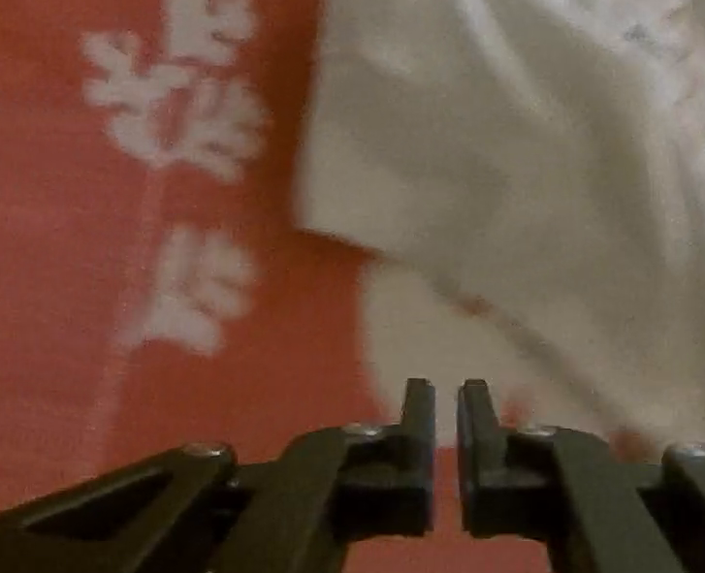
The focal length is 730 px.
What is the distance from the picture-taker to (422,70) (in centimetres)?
25.9

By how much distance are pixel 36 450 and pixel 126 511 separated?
0.402ft

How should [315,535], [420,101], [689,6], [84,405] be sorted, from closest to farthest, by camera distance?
1. [315,535]
2. [84,405]
3. [420,101]
4. [689,6]

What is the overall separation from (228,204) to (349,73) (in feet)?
0.213

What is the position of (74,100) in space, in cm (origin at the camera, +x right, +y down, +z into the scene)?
(-8.9, -5.6, 21.0)

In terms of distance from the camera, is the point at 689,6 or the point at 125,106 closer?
the point at 125,106

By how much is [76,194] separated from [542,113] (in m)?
0.181

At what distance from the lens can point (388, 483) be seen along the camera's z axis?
9.7cm

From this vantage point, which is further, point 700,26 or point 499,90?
point 700,26

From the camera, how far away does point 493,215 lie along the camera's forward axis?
0.945ft

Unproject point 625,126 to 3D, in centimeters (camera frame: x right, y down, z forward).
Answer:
(11.7, -6.8, 29.0)

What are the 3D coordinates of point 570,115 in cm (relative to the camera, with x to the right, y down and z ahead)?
(9.1, -7.1, 28.5)

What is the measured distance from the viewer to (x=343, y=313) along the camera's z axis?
0.260 m

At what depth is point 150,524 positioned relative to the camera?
7.7 cm

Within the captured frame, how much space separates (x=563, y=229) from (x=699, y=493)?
0.779 ft

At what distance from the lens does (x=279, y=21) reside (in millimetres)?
262

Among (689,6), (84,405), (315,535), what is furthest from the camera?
(689,6)

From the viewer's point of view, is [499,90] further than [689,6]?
No

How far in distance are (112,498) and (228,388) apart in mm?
145

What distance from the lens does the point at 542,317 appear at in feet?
1.020

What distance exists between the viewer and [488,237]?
0.954ft

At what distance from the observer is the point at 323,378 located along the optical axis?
0.251 metres

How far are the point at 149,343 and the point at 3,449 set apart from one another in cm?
5.7
